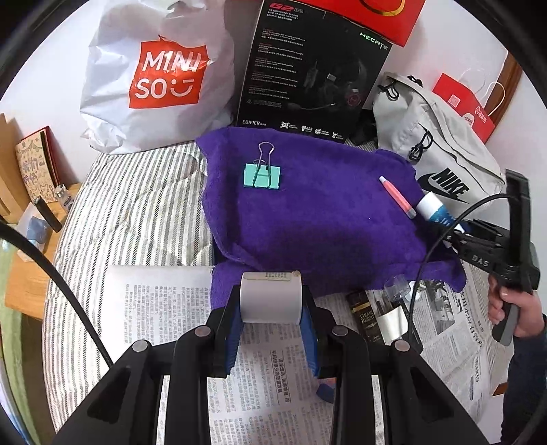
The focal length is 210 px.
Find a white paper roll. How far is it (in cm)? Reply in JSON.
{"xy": [270, 297], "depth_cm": 10.0}
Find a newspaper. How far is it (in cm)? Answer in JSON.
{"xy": [266, 401], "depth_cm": 13.0}
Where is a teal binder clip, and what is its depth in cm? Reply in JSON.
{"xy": [263, 176], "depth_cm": 23.6}
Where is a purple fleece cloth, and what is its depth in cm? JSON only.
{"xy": [331, 223], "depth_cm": 23.6}
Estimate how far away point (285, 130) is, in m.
0.33
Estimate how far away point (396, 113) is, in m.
0.29
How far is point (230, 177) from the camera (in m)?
0.22
